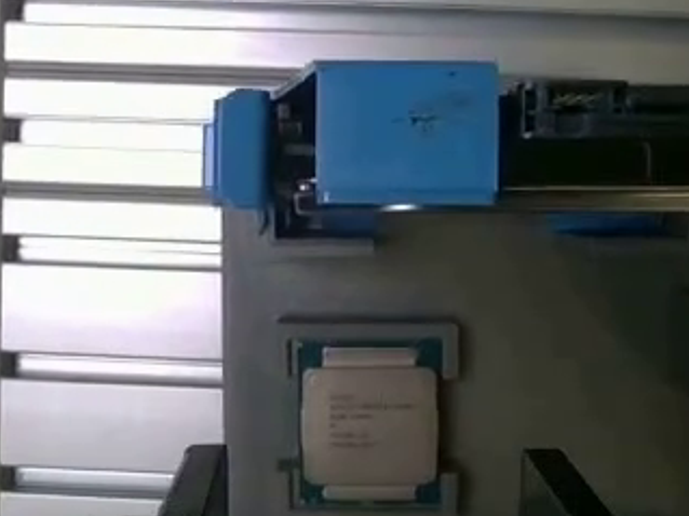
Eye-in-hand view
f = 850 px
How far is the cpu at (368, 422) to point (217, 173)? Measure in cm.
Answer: around 16.2 cm
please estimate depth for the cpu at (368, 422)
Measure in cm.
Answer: around 26.6 cm
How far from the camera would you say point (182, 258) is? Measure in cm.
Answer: around 28.1 cm
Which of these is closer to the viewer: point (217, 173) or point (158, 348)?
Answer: point (217, 173)
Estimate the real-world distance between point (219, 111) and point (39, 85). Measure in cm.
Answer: around 18.5 cm
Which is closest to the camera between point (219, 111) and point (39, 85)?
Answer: point (219, 111)
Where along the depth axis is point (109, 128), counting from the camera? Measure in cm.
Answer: around 27.9 cm
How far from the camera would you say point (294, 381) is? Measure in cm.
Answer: around 27.1 cm
